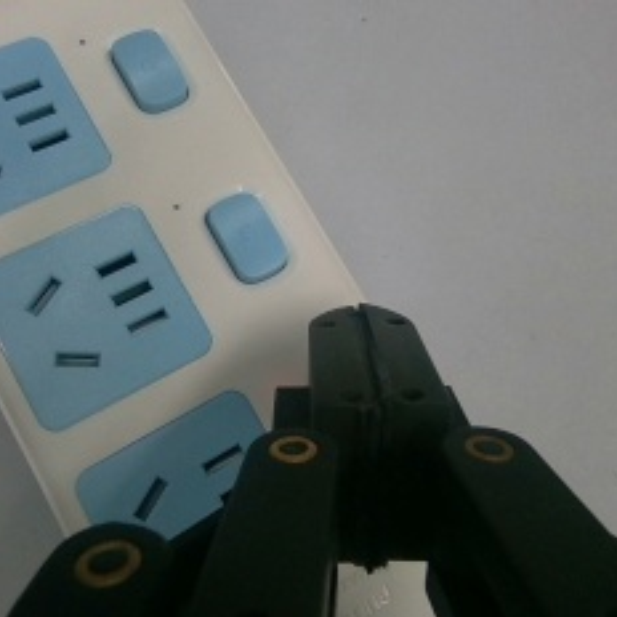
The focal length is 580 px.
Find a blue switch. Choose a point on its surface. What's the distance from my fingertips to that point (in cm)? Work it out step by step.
Where the fingertips would meet: pixel (352, 357), depth ~ 11.4 cm
Blue switch: pixel (144, 59), depth ~ 12.0 cm
Forward = object depth - fingertip depth = 12.0 - 11.4 = 0.6 cm
Right of the fingertips ~ -4.3 cm
Down from the fingertips ~ -6.2 cm
Distance = sqrt(forward**2 + right**2 + down**2) = sqrt(0.6**2 + (-4.3)**2 + (-6.2)**2) = 7.6 cm
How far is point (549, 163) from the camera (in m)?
0.169
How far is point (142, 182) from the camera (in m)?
0.116
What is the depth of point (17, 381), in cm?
10.3
